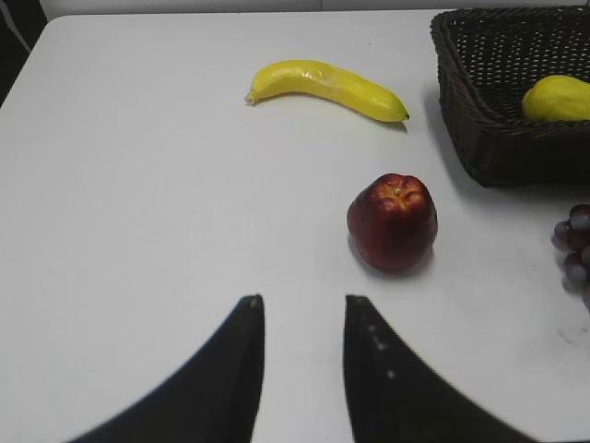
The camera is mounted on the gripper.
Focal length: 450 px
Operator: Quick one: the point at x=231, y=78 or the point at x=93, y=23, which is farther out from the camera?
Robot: The point at x=93, y=23 is the farther one.
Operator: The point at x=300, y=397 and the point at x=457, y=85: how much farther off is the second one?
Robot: Roughly 74 millimetres.
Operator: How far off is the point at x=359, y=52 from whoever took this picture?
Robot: Somewhere near 594 millimetres.
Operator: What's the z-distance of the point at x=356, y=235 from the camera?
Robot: Somewhere near 365 millimetres.
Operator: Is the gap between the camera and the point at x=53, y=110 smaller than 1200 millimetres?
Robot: yes
